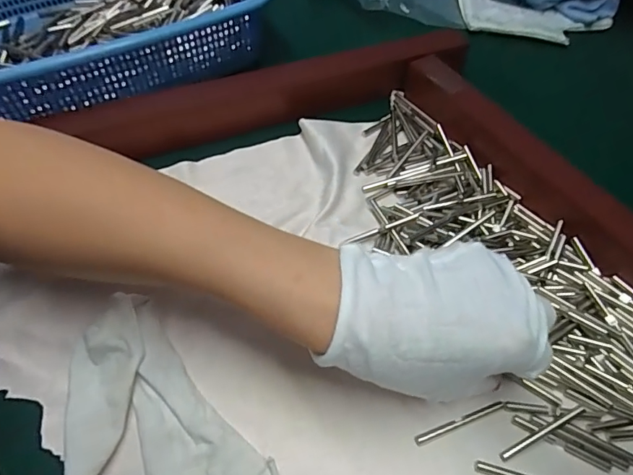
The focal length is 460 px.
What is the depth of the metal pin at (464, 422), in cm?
25.5
